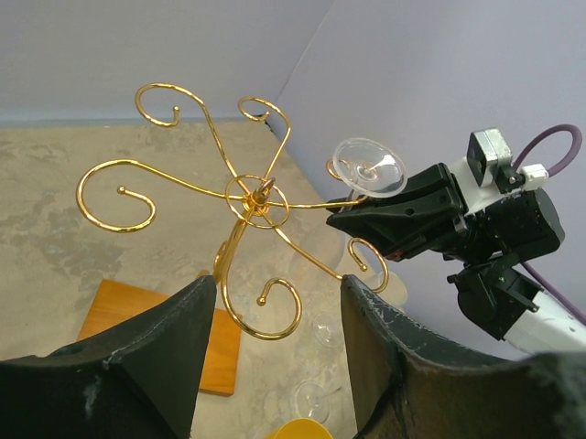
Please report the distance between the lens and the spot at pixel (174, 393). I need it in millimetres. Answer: Estimated at 95 millimetres.
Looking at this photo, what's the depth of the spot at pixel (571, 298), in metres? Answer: About 0.636 metres.
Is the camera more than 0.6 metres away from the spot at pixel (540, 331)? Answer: No.
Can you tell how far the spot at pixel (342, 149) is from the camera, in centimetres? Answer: Its depth is about 32.8 centimetres.
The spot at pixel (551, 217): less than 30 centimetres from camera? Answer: No.
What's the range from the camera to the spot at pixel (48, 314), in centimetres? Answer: It's roughly 44.9 centimetres from the lens.
